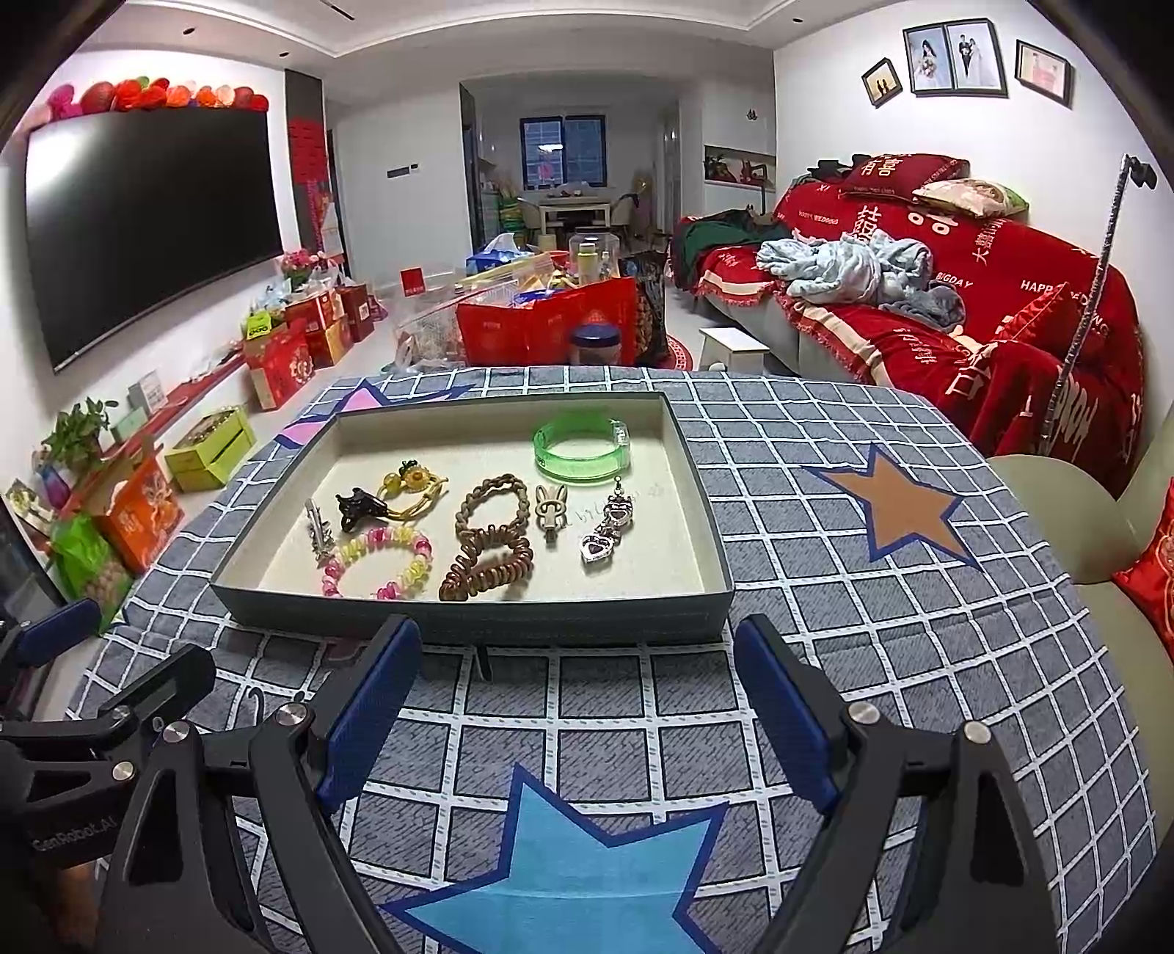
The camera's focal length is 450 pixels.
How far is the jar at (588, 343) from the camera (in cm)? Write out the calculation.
Real span ≈ 8.9 cm
Edge pixels: (570, 343), (620, 345)
Span in pixels = √((620 − 570)² + (345 − 343)²) = 50 px
Depth = focal length × real span / span in pixels = 450 × 8.9 / 50 = 80.1 cm
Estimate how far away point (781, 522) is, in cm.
27.8
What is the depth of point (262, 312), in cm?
203.2
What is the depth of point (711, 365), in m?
1.759
